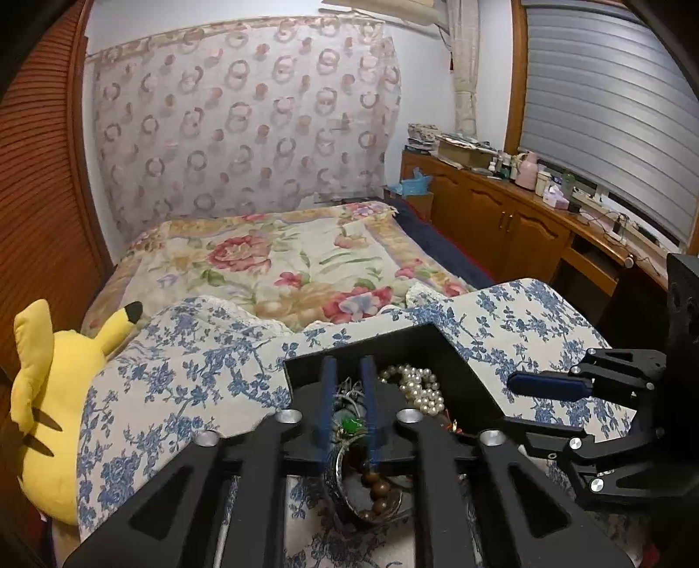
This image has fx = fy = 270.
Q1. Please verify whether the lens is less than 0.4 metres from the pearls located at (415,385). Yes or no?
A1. yes

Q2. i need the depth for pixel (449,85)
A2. About 1.62 metres.

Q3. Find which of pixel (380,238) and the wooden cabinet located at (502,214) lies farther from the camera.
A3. The wooden cabinet located at (502,214), I'd say.

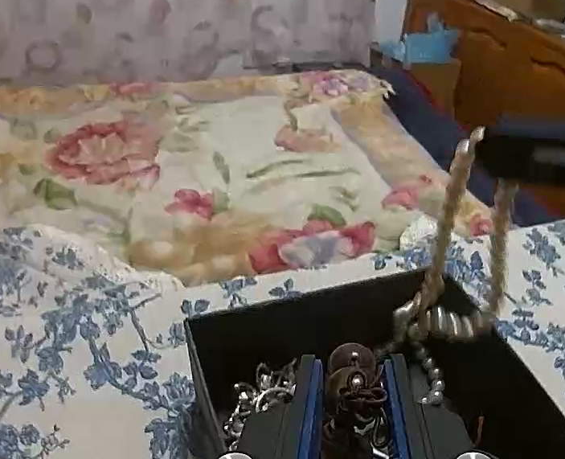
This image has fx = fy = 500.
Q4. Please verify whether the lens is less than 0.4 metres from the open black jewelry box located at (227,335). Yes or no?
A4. yes

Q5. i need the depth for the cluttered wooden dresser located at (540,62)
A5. About 1.43 metres.

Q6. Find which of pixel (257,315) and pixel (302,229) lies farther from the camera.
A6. Pixel (302,229), I'd say.

